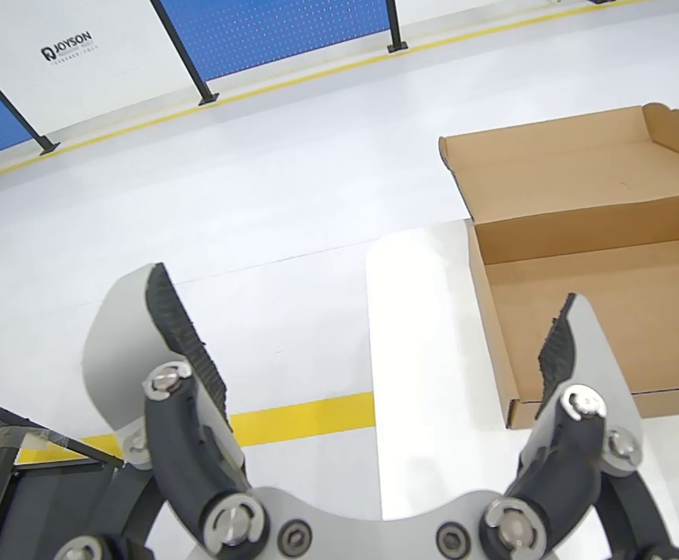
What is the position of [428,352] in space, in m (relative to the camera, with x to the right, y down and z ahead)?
(0.097, 0.079, 0.406)

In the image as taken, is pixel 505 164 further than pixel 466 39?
No

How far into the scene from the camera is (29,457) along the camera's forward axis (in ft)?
2.741

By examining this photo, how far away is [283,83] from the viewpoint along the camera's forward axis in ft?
8.522

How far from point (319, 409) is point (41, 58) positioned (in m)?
3.015

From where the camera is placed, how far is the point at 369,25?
7.779 feet

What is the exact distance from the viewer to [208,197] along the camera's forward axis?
6.271ft

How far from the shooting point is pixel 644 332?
0.353m

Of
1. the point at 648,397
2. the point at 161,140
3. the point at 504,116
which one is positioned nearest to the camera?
the point at 648,397

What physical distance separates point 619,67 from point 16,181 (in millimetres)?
3890

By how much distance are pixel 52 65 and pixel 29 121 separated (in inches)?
21.49

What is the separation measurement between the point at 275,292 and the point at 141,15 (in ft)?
7.079

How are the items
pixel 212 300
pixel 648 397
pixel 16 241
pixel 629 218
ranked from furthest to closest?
pixel 16 241, pixel 212 300, pixel 629 218, pixel 648 397

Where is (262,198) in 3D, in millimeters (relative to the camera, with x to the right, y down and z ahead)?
(-361, -384, 1792)

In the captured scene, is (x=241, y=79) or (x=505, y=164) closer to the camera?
(x=505, y=164)

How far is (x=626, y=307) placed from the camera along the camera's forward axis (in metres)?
0.375

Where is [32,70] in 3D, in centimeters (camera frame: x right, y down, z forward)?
(-209.9, -142.3, 254.9)

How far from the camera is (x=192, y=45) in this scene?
96.79 inches

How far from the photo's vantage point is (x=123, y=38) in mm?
2418

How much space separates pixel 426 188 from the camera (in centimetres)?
152.0

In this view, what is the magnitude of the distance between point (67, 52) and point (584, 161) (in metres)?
3.209

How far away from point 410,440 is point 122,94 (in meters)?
3.198
